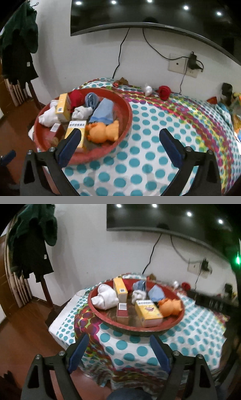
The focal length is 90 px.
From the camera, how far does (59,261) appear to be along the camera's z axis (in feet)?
2.424

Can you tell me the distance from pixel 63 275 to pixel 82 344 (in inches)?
39.61

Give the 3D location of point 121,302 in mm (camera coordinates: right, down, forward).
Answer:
(8, -19, 302)

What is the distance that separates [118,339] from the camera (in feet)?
0.660

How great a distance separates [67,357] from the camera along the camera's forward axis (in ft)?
0.208

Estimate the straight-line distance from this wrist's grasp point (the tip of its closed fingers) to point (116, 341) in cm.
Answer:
7.7

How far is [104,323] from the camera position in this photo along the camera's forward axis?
0.238 m

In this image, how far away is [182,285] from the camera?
0.439m

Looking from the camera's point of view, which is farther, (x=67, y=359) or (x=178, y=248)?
(x=178, y=248)

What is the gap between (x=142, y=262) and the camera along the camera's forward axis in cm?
52.5

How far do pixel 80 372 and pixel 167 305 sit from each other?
840 mm

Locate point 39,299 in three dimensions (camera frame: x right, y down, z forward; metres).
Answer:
(-1.817, -0.200, 1.536)

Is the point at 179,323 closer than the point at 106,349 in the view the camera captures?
No

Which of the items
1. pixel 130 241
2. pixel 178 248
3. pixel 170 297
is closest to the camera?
pixel 170 297

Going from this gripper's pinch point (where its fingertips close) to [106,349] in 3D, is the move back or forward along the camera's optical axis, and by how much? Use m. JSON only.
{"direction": "forward", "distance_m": 0.067}

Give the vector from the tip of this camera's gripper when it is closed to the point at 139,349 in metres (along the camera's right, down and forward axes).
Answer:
(0.044, 0.053, 0.048)

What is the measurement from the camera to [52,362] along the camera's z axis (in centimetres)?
5.5

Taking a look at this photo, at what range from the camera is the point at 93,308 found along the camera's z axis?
228mm

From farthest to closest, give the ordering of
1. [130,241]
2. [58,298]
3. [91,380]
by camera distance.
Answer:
[58,298] > [91,380] > [130,241]

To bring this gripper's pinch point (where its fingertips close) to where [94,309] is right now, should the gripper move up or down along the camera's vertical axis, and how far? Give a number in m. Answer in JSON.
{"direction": "up", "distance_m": 0.032}

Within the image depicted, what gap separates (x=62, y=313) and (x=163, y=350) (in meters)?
0.569

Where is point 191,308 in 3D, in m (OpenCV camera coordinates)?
(0.309, 0.001, 0.303)

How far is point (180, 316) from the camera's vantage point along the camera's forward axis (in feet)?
0.679

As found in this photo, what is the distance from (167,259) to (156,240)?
135 millimetres

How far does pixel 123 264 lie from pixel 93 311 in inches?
18.94

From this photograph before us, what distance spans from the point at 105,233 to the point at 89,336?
63.6cm
